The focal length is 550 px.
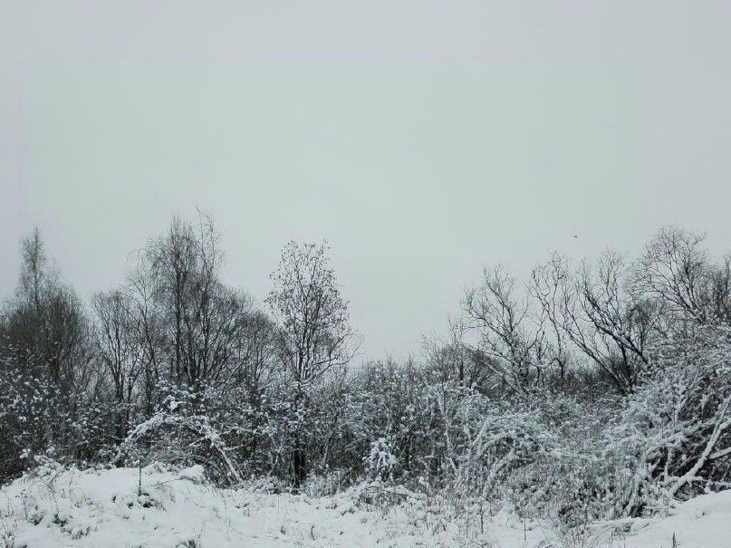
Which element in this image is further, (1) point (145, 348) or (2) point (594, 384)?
(1) point (145, 348)

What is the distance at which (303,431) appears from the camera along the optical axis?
1626 cm

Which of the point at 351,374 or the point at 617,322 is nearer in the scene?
the point at 351,374

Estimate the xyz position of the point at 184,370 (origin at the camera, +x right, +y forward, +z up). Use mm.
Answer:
(-6520, 19242, -3486)

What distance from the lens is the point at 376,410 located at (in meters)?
16.6

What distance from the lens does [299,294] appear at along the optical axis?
18.7m

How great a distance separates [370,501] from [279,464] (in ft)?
18.8

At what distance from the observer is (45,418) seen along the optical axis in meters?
18.1

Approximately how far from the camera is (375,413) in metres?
16.6

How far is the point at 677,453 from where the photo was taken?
35.1 ft

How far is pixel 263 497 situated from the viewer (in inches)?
379

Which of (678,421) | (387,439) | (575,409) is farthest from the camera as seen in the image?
(387,439)

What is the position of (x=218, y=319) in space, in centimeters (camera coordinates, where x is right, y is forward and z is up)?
(-593, 2165, -183)

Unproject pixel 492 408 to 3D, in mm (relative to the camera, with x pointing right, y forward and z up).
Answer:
(3149, 13838, -3358)

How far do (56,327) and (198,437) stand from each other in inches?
595

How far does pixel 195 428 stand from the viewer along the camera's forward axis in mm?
14397

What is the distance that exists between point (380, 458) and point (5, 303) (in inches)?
1009

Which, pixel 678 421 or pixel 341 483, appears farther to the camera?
pixel 341 483

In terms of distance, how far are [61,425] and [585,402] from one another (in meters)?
16.5

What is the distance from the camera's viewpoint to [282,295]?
18695 millimetres

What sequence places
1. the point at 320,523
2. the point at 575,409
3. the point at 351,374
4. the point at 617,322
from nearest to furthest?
the point at 320,523 < the point at 575,409 < the point at 351,374 < the point at 617,322

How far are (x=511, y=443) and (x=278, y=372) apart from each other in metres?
8.76

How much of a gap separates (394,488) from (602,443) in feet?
13.4
